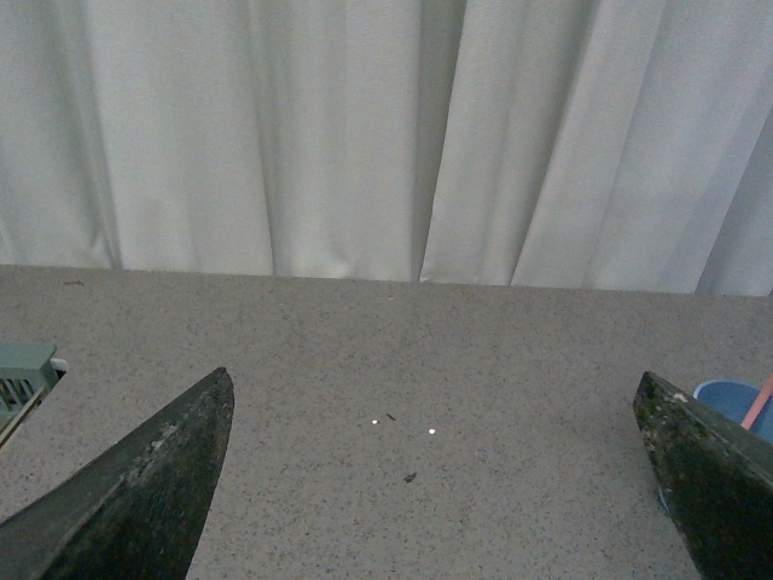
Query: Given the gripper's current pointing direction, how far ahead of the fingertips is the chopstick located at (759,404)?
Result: ~19.0 cm
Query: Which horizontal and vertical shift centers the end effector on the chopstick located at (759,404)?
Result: right: 26.9 cm and down: 18.1 cm
